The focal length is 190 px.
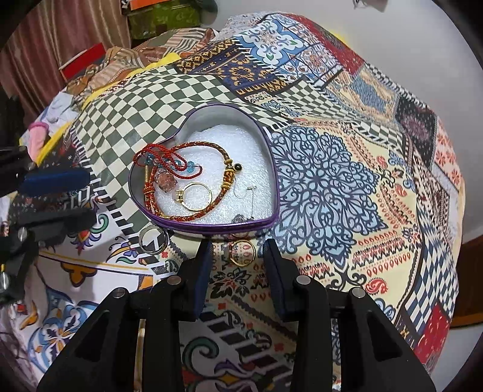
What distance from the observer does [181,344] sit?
71 mm

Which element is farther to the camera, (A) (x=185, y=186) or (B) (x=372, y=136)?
(B) (x=372, y=136)

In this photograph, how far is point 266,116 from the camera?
18.0cm

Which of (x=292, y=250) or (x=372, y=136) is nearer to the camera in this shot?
(x=292, y=250)

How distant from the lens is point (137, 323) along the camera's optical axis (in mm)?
65

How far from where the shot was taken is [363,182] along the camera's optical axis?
137 millimetres

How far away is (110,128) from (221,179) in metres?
0.14

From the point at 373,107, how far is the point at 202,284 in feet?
1.50

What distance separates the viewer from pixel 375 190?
0.13 meters

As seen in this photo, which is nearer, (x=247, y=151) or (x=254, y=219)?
(x=254, y=219)

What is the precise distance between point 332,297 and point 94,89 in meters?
0.77

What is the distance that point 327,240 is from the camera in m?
0.12

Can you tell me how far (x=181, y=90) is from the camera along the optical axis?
0.19 metres

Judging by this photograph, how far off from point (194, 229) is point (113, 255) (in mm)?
75

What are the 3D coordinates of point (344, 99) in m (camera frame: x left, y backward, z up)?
(-0.210, -0.276, 0.193)

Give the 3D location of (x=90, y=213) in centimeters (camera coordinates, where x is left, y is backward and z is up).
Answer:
(8.2, -8.2, -0.8)

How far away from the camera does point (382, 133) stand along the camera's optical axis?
183 millimetres
